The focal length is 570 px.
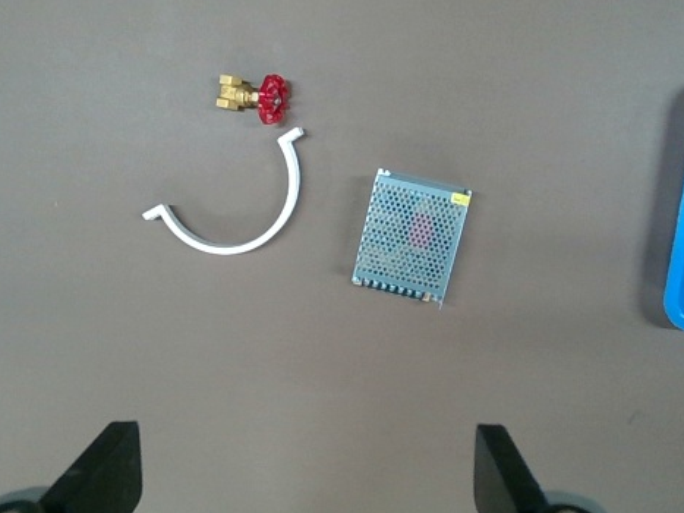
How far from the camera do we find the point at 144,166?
636 millimetres

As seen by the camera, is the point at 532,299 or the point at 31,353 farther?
the point at 31,353

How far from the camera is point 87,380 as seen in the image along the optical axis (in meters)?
0.69

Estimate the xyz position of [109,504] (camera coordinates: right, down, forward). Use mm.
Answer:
(-54, 58, 133)

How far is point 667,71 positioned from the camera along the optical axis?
1.902ft

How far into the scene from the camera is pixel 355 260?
2.091 ft

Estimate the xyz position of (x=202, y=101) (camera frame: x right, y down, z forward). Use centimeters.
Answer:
(-15.3, -17.0, 61.9)

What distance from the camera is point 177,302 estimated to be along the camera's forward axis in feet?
2.17

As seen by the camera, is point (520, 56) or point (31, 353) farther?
point (31, 353)

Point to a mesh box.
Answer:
(412,236)

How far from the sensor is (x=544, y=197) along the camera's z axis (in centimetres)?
61.1

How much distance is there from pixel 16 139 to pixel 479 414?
61.6 cm

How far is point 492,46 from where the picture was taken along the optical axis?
58.8 centimetres

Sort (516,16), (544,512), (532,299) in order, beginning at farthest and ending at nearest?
(532,299) → (516,16) → (544,512)

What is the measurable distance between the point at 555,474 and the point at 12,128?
2.432ft

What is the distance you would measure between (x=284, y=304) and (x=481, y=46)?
1.157 ft

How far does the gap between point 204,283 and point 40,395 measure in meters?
0.25

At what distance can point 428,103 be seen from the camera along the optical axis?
0.60 metres
